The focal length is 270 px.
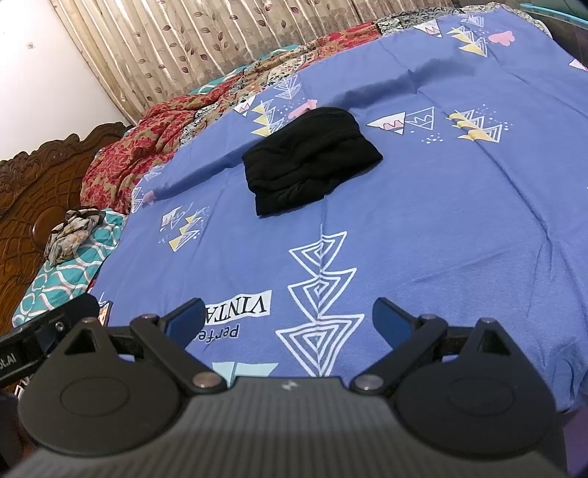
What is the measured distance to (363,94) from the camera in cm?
52.8

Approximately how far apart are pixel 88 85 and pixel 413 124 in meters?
1.73

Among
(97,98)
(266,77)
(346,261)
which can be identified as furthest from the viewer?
(97,98)

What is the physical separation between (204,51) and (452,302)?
146.8 cm

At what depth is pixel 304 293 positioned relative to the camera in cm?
29.7

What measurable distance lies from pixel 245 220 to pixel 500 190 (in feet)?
1.28

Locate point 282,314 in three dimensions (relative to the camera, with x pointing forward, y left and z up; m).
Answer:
(0.291, 0.004, -0.083)

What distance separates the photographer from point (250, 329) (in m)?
0.29

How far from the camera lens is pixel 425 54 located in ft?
1.56

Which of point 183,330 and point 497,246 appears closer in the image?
point 183,330

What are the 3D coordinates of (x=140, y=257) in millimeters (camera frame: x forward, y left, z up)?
(589, 345, -47)

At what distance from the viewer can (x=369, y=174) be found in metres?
0.39

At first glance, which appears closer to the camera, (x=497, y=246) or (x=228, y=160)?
(x=497, y=246)

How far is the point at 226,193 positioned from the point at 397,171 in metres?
0.36

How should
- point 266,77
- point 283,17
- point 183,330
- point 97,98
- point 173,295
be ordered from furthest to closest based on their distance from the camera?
point 97,98, point 283,17, point 266,77, point 173,295, point 183,330

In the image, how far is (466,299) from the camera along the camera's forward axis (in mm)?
194

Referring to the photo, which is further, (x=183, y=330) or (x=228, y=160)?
(x=228, y=160)

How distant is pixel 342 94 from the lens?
1.781 feet

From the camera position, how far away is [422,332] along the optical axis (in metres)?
0.07

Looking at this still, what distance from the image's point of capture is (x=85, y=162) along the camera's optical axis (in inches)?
41.75

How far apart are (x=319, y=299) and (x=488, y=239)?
0.19 meters

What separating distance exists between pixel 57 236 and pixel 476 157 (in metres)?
1.07

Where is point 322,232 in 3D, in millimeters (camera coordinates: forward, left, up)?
(352, -46, 7)
